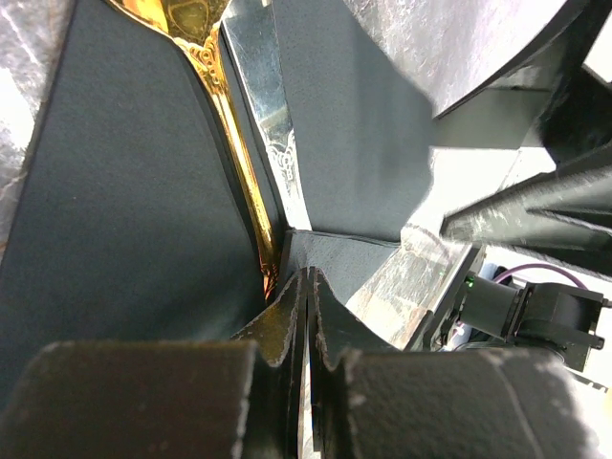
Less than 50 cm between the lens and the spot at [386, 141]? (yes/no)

yes

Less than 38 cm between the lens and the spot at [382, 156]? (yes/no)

yes

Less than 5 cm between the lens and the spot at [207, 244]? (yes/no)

no

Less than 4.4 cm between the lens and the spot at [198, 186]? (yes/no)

no

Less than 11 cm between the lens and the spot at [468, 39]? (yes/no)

no

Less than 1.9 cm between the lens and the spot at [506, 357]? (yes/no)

no

